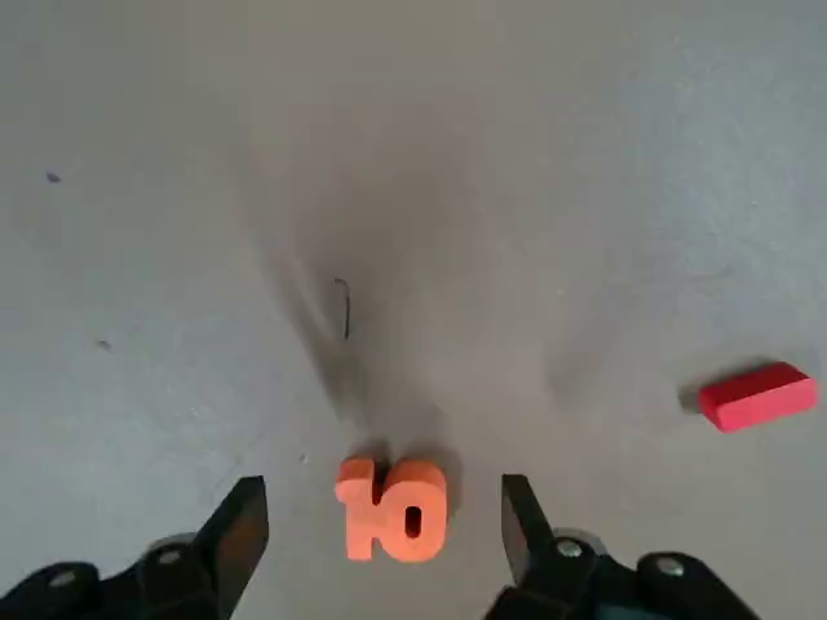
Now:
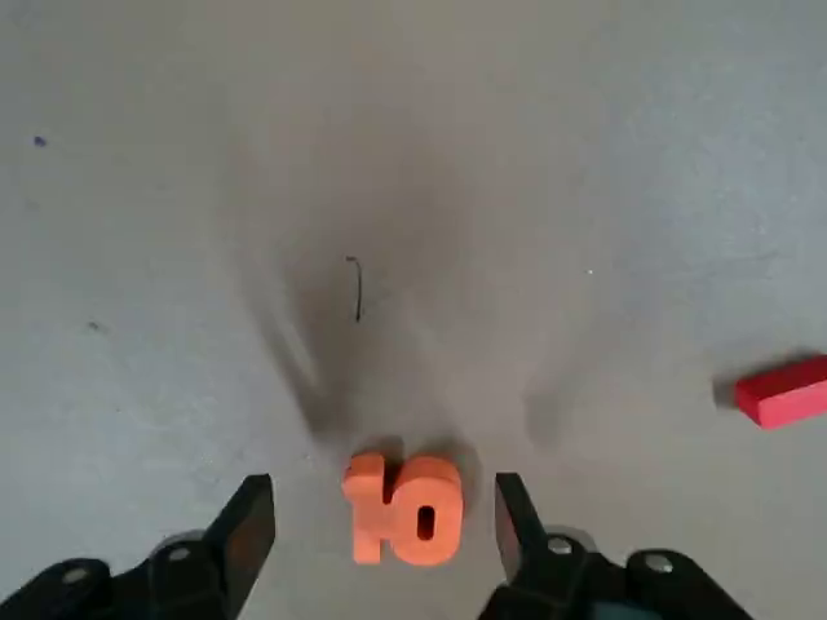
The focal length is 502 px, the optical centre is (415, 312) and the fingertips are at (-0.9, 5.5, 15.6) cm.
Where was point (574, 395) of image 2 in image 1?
[553, 400]
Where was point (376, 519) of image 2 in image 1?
[368, 519]
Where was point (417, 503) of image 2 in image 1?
[405, 504]
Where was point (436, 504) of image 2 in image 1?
[422, 505]
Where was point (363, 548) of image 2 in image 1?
[356, 546]
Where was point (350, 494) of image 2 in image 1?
[343, 495]
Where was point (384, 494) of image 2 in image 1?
[373, 495]
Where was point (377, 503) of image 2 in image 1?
[368, 504]
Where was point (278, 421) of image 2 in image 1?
[276, 428]
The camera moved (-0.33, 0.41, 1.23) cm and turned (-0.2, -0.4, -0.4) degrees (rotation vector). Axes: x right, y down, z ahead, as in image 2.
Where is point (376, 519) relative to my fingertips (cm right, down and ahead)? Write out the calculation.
In image 1: (368, 519)
Lens distortion: small
With the camera's turn undone = (368, 519) rotated by (0.2, 0.4, 0.4) degrees = (370, 517)
Parallax in x = 370 - 376 = -6 px, too small to triangulate
Depth ≈ 16.6 cm
Right of the camera = (x - centre x) · depth / focal length = (376 - 415) · 16.6 / 502 = -1.3 cm
Down from the camera = (y - centre y) · depth / focal length = (519 - 312) · 16.6 / 502 = 6.8 cm
From the fingertips = (right, down, depth) - fingertips = (-1.3, 6.8, 16.6) - (-0.9, 5.5, 15.6) = (-0.4, 1.3, 1.0) cm
If I closed now, would that point be between the fingertips? maybe
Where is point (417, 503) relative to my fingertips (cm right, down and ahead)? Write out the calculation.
In image 1: (405, 504)
Lens distortion: small
With the camera's turn undone = (405, 504) rotated by (0.2, 0.4, 0.4) degrees = (407, 502)
Parallax in x = 407 - 417 = -10 px
Pixels from centre = 407 - 415 = -8 px
Depth = (focal length · move right - pixels from centre · move ahead) / parallax = (502 · (-0.33) - (-8) · 1.23) / (-10) = (-165.66 - (-9.84)) / (-10) = -155.82 / (-10) = 15.6 cm
Right of the camera = (x - centre x) · depth / focal length = (417 - 415) · 15.6 / 502 = 0.1 cm
Down from the camera = (y - centre y) · depth / focal length = (503 - 312) · 15.6 / 502 = 5.9 cm
From the fingertips = (right, down, depth) - fingertips = (0.1, 5.9, 15.6) - (-0.9, 5.5, 15.6) = (1.0, 0.4, 0.0) cm
If I closed now, would that point be between the fingertips? yes
